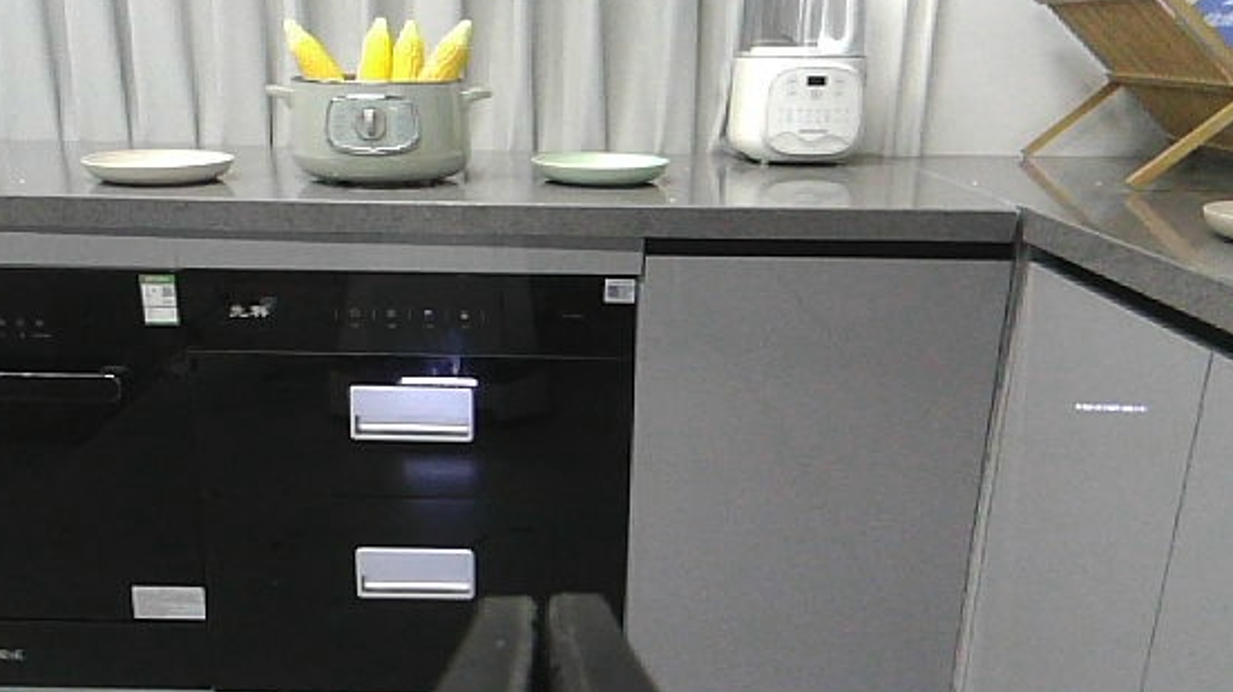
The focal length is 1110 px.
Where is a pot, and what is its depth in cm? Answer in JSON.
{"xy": [376, 130], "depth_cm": 142.1}
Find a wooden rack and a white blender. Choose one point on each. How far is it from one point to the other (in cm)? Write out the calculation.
Wooden rack: pixel (1149, 45), depth ≈ 157.6 cm
White blender: pixel (800, 45), depth ≈ 176.6 cm
Gap in the image plane ≈ 44.9 cm
Depth gap = 176.6 − 157.6 = 19.0 cm
Total distance = √(gap in the image plane² + depth gap²) = √(44.9² + 19.0²) = 48.8 cm
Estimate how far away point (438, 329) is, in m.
1.42
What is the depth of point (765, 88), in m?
1.73
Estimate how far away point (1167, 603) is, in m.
1.03
